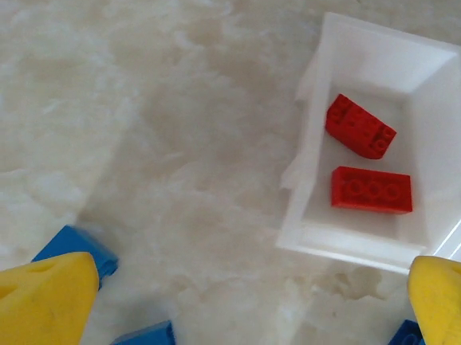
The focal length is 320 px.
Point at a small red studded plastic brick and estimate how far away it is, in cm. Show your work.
Location: (359, 189)
Edges: (331, 185), (411, 195)
Size in the image = √((411 − 331)² + (195 − 185)²) = 81 px
Physical size ≈ 6.6 cm
Depth = focal length × physical size ÷ size in the image = 320 × 6.6 ÷ 81 = 26.1 cm
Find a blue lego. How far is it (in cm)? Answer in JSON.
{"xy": [72, 239], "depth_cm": 21.5}
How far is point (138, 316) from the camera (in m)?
0.233
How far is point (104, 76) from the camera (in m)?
0.293
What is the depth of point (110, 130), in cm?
27.7
